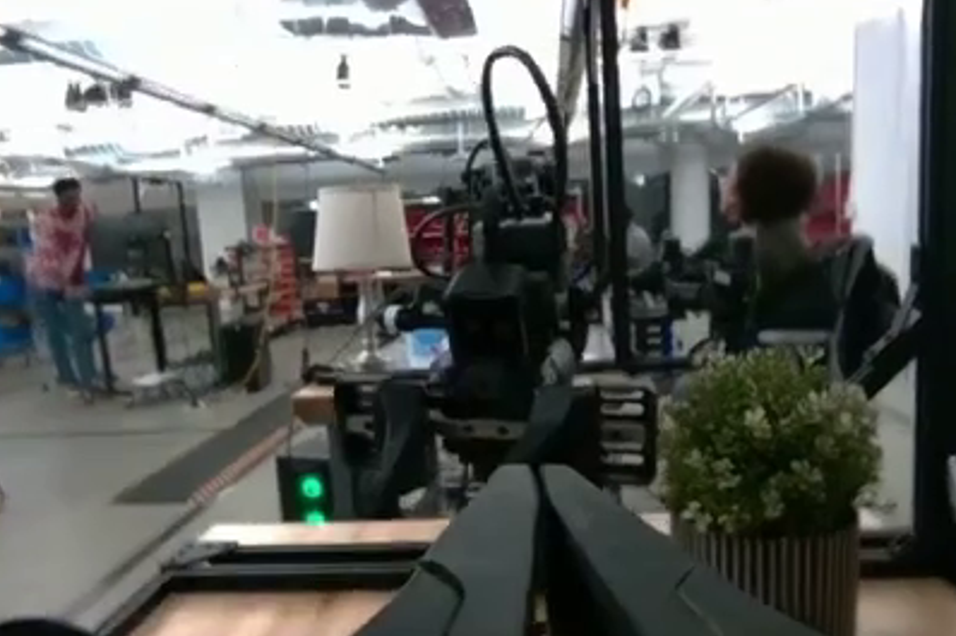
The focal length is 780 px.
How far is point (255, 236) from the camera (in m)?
5.393
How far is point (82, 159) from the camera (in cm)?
540.0
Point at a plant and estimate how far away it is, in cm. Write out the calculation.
Location: (769, 430)
Endpoints: (773, 351), (773, 536)
Apparent size = 536 − 351 = 185 px
Actual size ≈ 13.2 cm
Depth = focal length × actual size / apparent size = 780 × 13.2 / 185 = 55.7 cm
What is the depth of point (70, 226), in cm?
513.8
